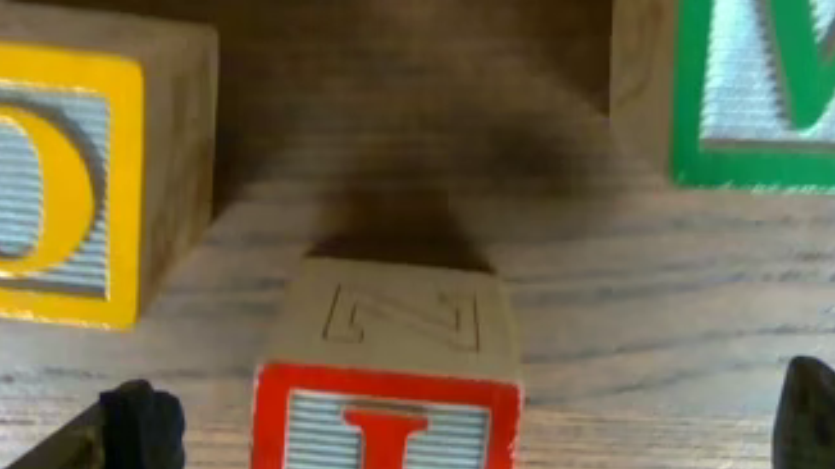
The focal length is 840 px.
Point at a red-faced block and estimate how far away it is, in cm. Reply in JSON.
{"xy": [388, 383], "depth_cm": 9.1}
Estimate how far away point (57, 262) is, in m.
0.09
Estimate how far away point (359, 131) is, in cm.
11.6
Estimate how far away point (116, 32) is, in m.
0.10
